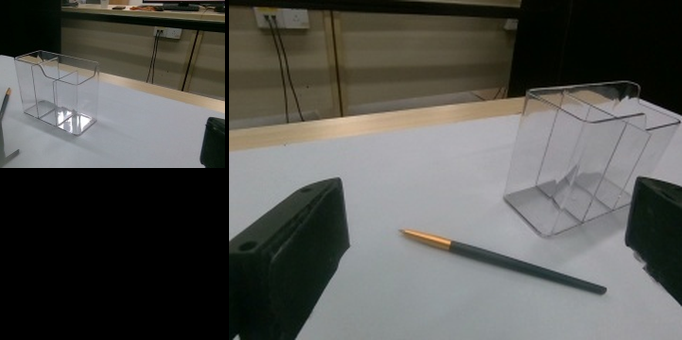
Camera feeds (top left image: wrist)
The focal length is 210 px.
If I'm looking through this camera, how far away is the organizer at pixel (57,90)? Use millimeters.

292 mm

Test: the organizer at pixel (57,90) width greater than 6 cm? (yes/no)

yes

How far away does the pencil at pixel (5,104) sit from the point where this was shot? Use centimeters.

39.4 cm

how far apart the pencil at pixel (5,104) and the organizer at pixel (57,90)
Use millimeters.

153 mm

